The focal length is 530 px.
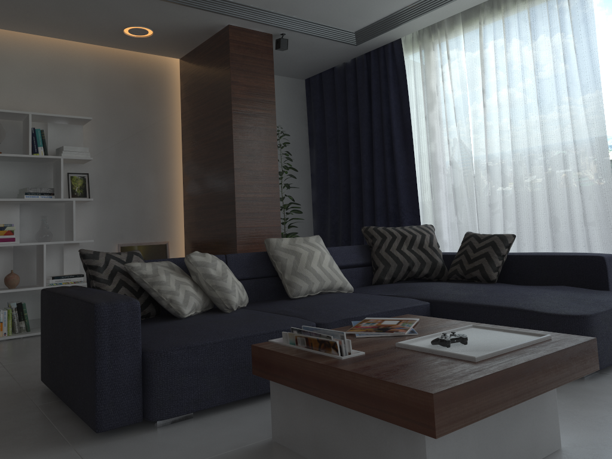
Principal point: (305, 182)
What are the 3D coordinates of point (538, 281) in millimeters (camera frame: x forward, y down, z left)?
(3402, 641, -1500)

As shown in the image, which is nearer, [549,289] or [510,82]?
[549,289]

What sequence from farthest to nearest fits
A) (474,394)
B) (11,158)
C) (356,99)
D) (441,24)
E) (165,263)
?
(356,99), (441,24), (11,158), (165,263), (474,394)

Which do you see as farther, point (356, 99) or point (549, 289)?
point (356, 99)

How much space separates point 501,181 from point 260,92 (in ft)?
7.22

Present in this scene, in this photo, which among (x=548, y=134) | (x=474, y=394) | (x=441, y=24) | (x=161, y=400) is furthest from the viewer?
(x=441, y=24)

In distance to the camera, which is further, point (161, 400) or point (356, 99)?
point (356, 99)

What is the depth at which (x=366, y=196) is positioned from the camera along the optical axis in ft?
17.9

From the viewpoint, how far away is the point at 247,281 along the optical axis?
330cm

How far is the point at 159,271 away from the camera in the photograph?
272cm

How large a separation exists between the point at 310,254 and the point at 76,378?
5.25ft

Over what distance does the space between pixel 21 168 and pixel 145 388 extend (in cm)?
324

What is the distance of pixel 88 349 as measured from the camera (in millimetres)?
2015

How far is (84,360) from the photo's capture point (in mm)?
2051

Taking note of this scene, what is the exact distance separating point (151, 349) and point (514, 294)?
1946 mm

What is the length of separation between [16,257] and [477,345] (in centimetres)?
410

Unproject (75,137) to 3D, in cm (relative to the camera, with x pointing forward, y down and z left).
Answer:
(481, -41, 210)

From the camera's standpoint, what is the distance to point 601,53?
384 cm

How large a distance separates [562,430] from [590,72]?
2.83m

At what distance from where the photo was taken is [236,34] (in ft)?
15.2

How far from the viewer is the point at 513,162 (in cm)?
423

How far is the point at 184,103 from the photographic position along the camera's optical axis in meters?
5.30

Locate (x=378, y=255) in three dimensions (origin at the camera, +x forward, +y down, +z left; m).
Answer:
(3.90, 0.54, -0.54)
